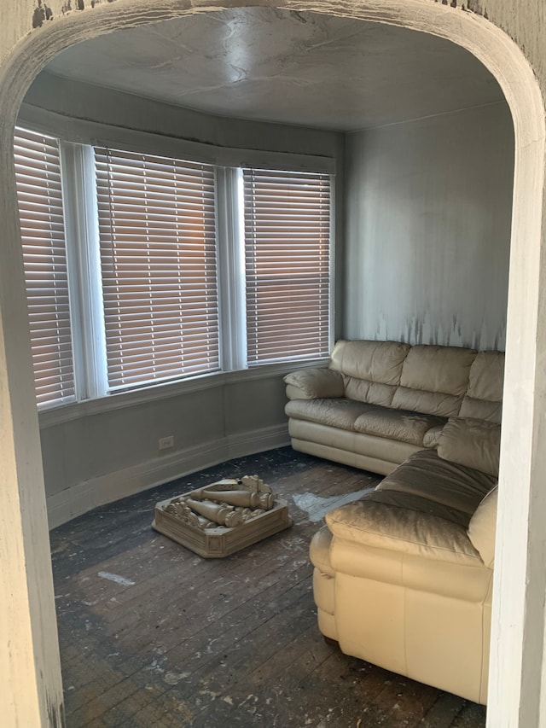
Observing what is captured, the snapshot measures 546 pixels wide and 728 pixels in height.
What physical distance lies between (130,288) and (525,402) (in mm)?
3228

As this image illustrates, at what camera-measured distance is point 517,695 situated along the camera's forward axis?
114 cm

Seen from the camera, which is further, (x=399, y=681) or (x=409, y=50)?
(x=409, y=50)

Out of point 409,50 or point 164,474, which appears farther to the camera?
point 164,474

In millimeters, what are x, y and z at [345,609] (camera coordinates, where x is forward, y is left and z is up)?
(2096, -279, -940)

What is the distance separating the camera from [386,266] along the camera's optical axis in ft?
16.5

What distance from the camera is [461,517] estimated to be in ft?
8.13

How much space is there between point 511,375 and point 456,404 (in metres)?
3.23

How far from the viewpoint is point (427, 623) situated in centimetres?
191

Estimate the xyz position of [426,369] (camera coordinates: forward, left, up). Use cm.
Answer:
(443, -124, -4)

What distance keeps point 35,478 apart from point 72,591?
1.72 meters

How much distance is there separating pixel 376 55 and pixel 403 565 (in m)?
2.70

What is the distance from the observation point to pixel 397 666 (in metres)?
2.01

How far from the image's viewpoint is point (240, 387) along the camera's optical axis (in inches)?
187

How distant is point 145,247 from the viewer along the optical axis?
3.93 metres

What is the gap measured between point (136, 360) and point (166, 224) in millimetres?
1029

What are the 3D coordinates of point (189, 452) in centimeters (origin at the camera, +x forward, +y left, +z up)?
(439, 67, -71)

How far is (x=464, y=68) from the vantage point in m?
3.31

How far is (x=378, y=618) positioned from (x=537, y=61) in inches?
70.9

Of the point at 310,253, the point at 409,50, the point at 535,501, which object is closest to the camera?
the point at 535,501

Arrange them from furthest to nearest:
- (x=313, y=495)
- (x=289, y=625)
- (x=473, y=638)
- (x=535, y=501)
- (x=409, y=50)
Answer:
(x=313, y=495) > (x=409, y=50) > (x=289, y=625) > (x=473, y=638) > (x=535, y=501)

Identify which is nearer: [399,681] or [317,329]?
[399,681]

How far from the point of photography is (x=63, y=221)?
346 centimetres
